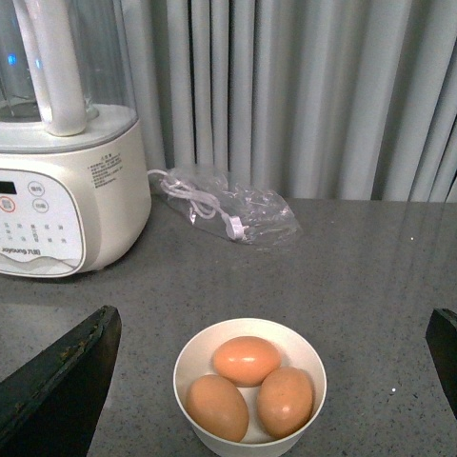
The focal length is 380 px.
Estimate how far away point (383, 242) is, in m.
0.555
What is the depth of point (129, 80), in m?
0.511
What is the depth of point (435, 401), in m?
0.326
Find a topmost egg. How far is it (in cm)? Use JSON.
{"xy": [246, 359], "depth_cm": 31.3}
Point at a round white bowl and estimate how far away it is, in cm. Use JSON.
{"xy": [194, 364], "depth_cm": 31.9}
